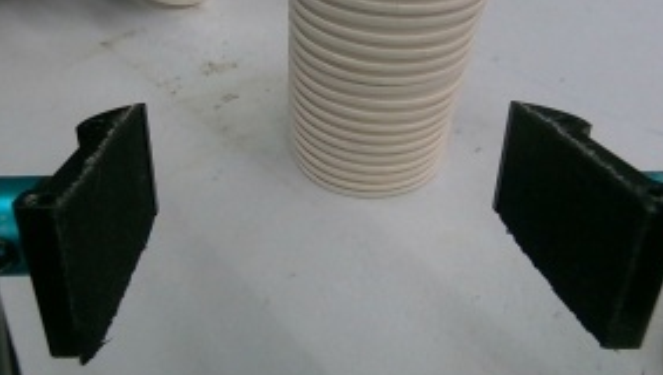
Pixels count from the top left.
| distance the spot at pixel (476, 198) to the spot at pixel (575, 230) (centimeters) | 13.6 |
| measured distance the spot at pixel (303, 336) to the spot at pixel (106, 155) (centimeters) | 10.9 |
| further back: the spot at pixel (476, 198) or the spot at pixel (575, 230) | spot at pixel (476, 198) |
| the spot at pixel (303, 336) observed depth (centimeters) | 17.4 |
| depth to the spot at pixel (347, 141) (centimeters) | 20.2 |
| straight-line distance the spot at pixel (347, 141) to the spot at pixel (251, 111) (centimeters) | 7.6 |
